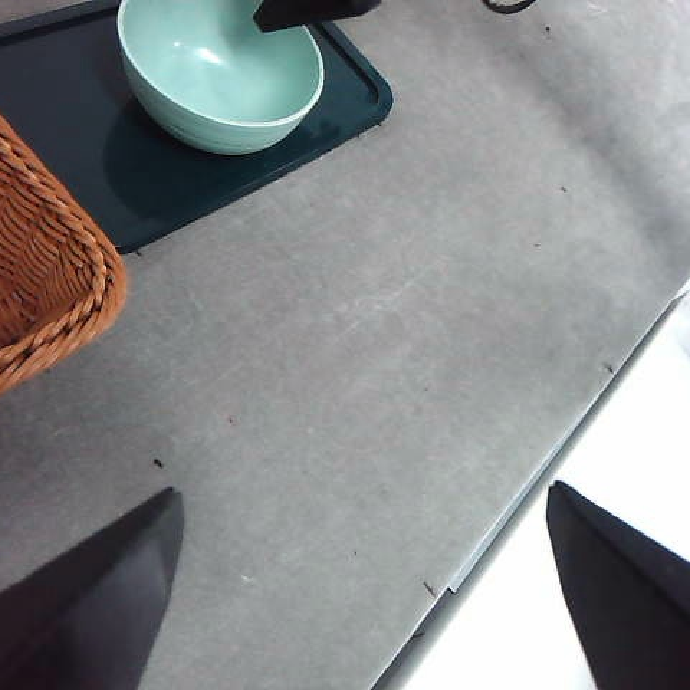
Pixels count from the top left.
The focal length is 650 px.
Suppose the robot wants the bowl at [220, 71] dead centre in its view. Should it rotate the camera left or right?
Left.

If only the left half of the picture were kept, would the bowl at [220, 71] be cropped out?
No.

